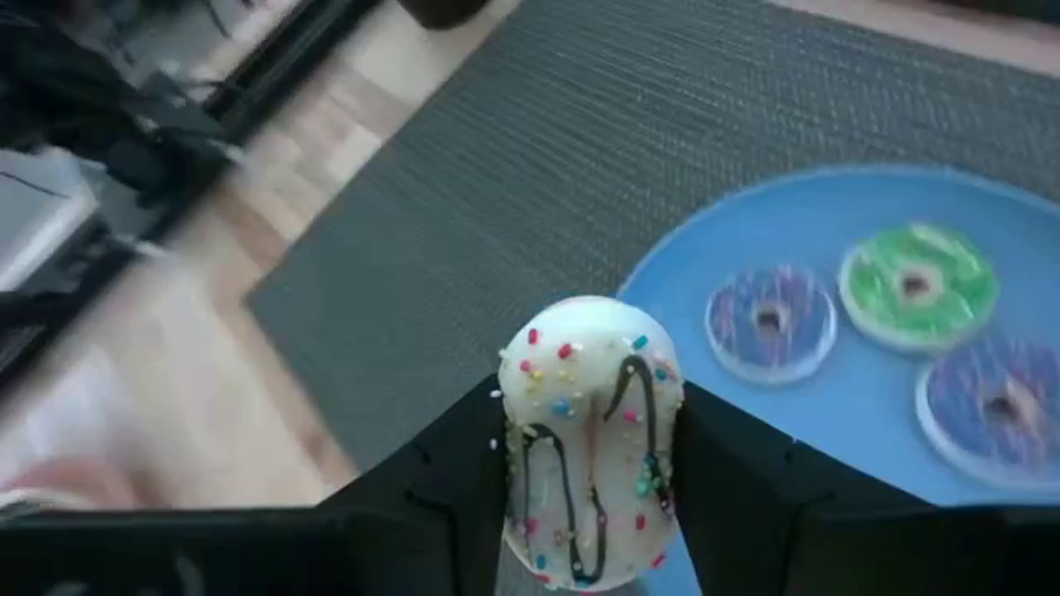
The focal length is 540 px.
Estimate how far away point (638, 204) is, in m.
0.286
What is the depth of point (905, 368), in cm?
20.5
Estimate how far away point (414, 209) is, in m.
0.348
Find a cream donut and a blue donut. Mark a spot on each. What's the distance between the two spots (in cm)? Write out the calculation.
Cream donut: pixel (590, 374), depth ≈ 8.9 cm
Blue donut: pixel (770, 312), depth ≈ 22.0 cm
Offset across the image ≈ 8.9 cm
Depth offset = 22.0 − 8.9 = 13.1 cm
Distance = √(offset across the image² + depth offset²) = √(8.9² + 13.1²) = 15.8 cm
